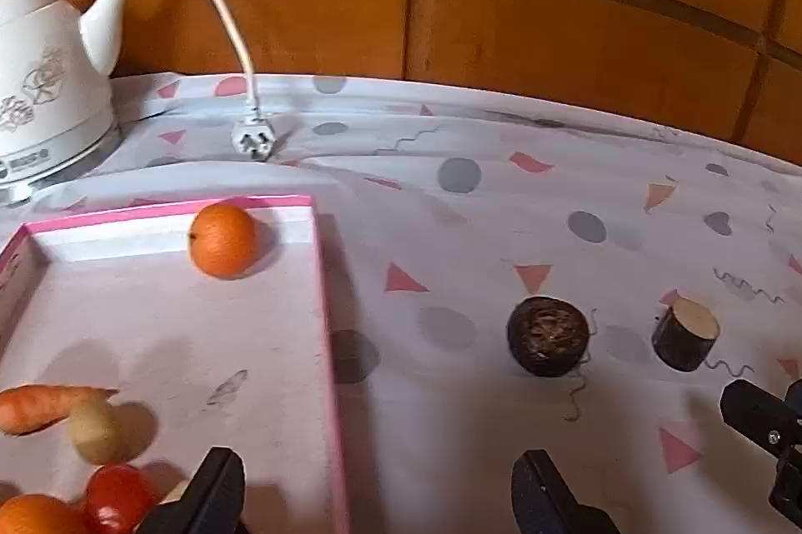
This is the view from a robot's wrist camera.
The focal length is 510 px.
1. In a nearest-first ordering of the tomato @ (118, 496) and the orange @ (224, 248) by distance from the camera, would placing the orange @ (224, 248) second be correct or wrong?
correct
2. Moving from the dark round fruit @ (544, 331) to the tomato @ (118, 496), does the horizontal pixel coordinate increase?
no
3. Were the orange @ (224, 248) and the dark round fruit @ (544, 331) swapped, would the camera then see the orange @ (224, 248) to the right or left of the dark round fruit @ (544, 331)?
right
